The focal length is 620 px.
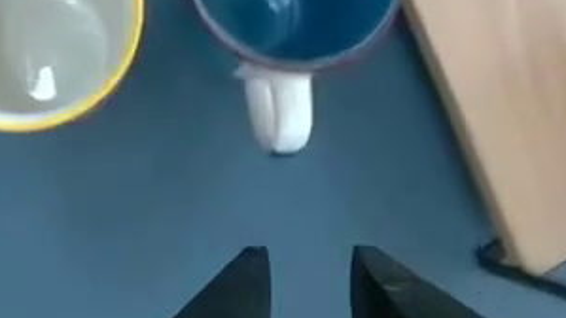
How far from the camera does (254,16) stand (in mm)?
323

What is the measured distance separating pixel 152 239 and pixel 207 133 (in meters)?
0.063

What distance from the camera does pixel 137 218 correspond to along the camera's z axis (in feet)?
1.050

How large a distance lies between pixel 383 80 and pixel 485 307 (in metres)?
0.149

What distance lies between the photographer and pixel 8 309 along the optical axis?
30.5 centimetres

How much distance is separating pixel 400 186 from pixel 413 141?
27mm

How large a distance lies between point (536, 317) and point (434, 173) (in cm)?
11.2

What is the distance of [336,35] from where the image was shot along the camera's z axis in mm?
269

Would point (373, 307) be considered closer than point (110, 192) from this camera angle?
Yes

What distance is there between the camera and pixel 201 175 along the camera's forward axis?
328mm

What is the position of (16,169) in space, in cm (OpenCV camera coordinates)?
(-13.6, 0.5, 30.8)

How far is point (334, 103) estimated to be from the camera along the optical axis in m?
0.345

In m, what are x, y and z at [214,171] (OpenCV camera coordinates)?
(-0.037, 0.007, 0.329)

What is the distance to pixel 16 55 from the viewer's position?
11.14 inches

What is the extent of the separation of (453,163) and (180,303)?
174 millimetres

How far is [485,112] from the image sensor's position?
332 millimetres

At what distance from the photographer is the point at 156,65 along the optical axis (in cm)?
32.4

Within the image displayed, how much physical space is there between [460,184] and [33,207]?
0.237 m

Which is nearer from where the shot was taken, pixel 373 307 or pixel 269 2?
pixel 373 307

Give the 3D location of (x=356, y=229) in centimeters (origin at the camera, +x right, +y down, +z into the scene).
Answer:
(4.1, 4.0, 34.7)
